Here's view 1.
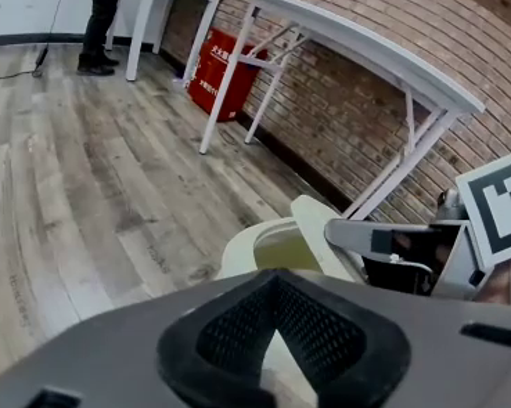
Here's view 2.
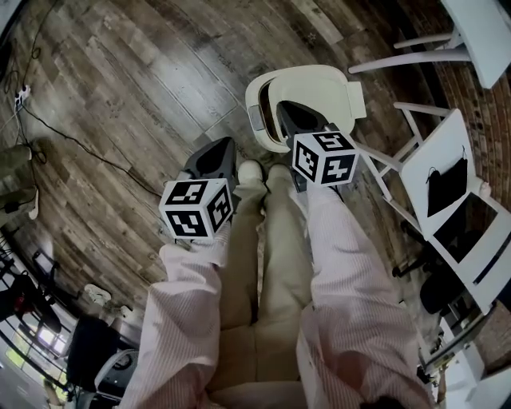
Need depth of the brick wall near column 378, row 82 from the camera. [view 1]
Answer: Maybe 30.4 inches.
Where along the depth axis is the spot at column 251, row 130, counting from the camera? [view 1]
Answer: That's 45.9 inches.
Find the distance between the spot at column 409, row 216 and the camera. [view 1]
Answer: Depth: 36.3 inches.
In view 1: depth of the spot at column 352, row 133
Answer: 37.5 inches from the camera.
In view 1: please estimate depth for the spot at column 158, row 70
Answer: 57.7 inches or so.
